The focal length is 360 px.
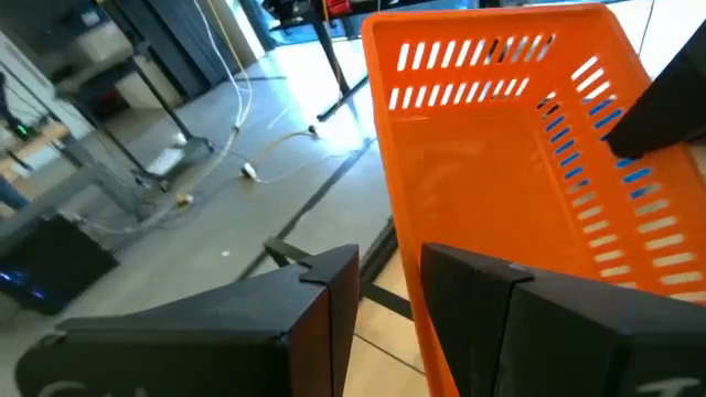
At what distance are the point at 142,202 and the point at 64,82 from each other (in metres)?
0.99

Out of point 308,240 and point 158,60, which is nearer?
point 308,240

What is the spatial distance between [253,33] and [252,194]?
8.094ft

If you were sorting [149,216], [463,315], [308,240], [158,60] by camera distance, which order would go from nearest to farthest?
[463,315] → [308,240] → [149,216] → [158,60]

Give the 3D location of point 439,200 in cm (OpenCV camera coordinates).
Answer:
(4.4, -0.1, 19.0)

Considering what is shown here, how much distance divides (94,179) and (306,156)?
145.8cm

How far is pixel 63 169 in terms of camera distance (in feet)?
8.18

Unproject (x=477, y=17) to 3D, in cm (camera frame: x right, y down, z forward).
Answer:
(5.8, -8.8, 17.0)

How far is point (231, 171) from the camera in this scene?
2.80 metres

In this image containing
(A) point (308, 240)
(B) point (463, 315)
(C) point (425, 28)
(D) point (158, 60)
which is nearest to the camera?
(B) point (463, 315)

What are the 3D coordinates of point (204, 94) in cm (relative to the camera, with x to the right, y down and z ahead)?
(-189.9, -134.1, 445.8)

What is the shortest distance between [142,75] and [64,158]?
849 millimetres

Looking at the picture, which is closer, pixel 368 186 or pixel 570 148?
pixel 570 148

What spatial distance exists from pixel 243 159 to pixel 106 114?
2.42 metres

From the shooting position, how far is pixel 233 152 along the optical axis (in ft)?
9.78

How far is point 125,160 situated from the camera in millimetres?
3150

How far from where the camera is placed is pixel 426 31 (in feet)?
0.56

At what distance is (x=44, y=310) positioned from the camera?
2113 mm

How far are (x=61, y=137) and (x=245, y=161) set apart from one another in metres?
1.17

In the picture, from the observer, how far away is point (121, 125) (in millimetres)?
3991

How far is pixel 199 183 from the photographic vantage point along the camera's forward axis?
2817mm

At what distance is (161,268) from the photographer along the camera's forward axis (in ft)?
7.05
